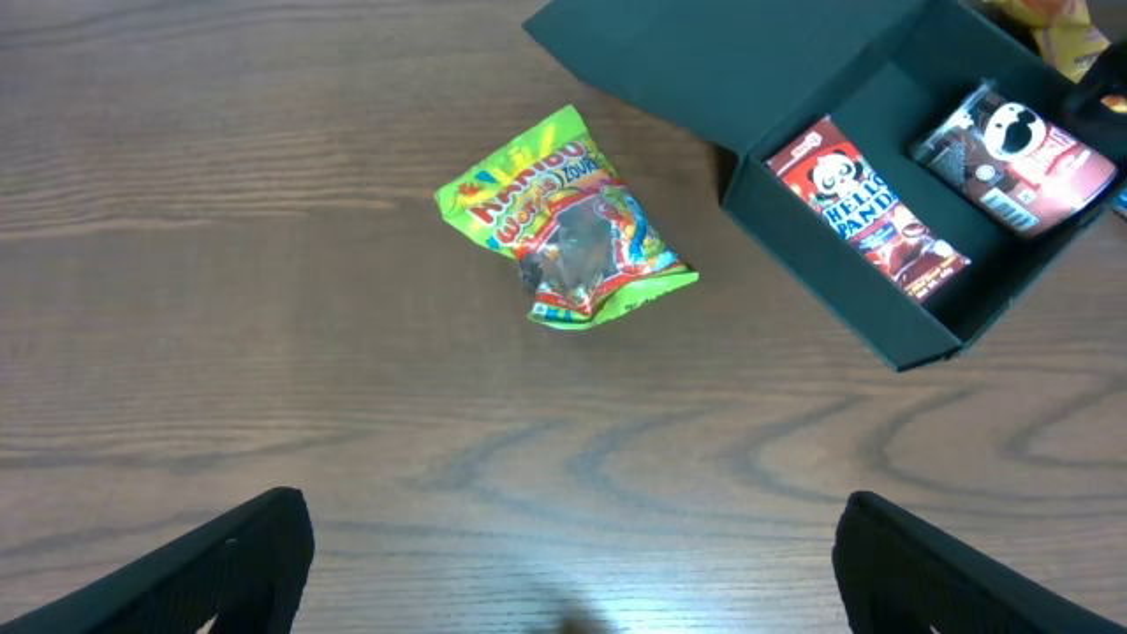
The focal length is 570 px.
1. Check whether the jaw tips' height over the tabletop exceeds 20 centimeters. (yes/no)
yes
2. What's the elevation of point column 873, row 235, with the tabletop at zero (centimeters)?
5.5 centimeters
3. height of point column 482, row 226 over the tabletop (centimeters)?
4.5 centimeters
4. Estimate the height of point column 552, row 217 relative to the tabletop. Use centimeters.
4.4 centimeters
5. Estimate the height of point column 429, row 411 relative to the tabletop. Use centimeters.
0.0 centimeters
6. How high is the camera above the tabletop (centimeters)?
42.8 centimeters
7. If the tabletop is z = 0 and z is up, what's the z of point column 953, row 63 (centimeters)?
4.0 centimeters
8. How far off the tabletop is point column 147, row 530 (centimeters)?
0.0 centimeters
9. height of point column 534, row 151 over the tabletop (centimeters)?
3.0 centimeters
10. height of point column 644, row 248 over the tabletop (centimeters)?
2.9 centimeters
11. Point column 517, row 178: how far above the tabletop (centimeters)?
3.9 centimeters
